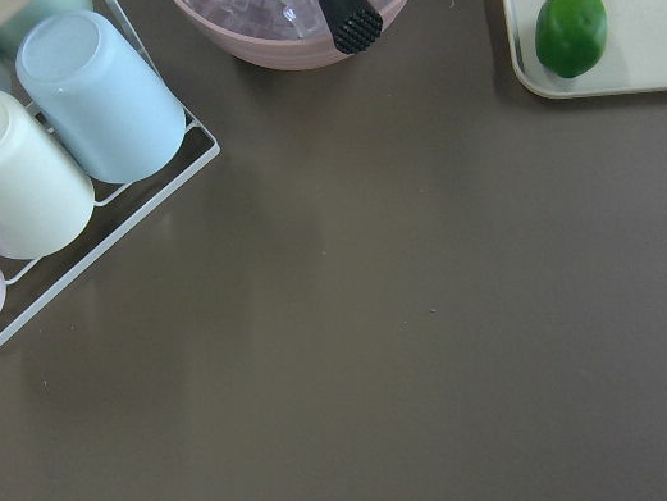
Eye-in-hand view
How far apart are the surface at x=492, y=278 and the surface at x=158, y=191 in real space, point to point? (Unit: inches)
10.3 inches
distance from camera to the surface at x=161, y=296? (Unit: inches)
17.4 inches
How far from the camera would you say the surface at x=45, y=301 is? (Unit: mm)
439 millimetres
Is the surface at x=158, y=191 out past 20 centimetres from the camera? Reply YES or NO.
YES
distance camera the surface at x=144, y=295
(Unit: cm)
44.2 centimetres
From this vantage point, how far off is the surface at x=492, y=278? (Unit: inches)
17.5 inches
